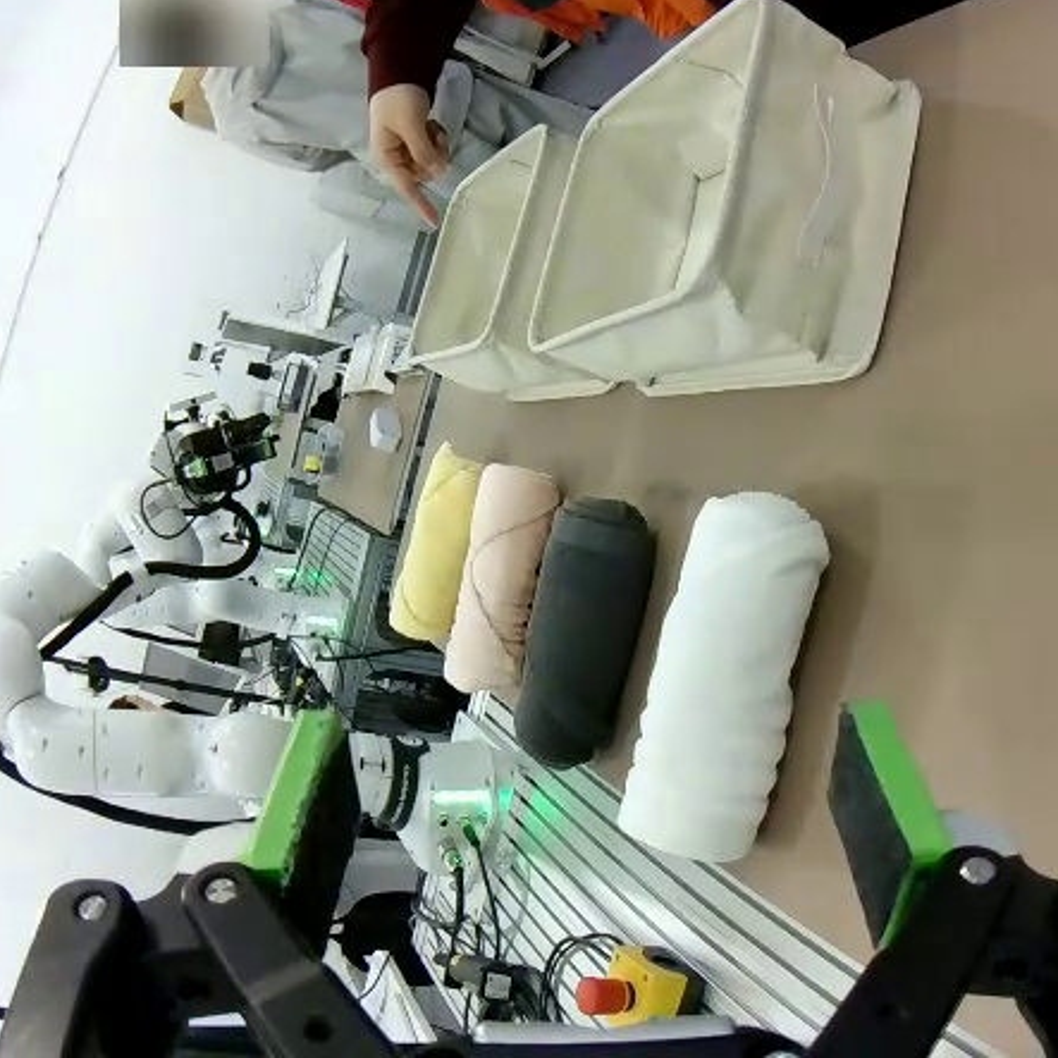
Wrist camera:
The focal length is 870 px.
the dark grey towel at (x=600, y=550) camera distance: 0.633 meters
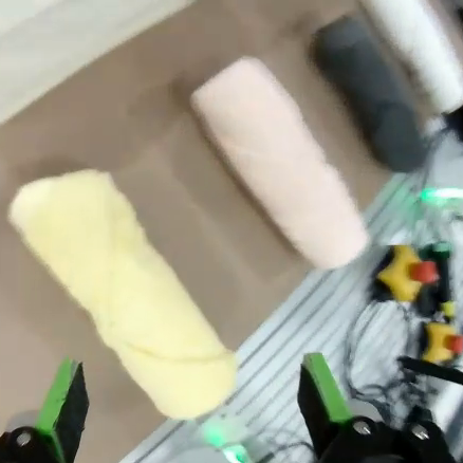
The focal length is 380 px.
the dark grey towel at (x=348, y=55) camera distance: 0.352 meters
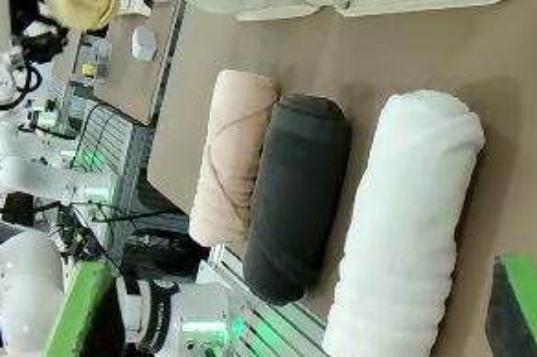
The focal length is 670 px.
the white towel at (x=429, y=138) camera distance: 0.471 meters
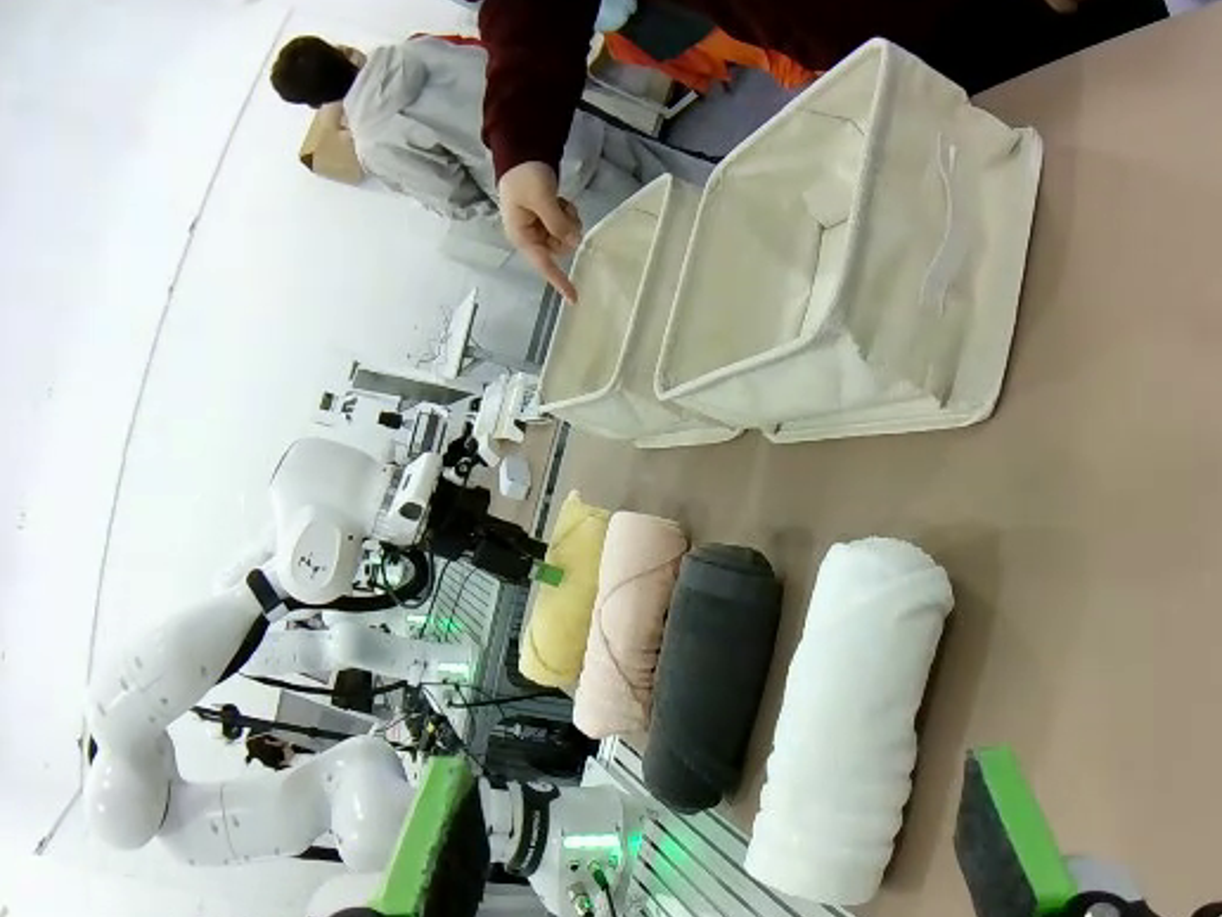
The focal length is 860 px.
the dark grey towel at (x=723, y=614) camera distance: 0.632 meters
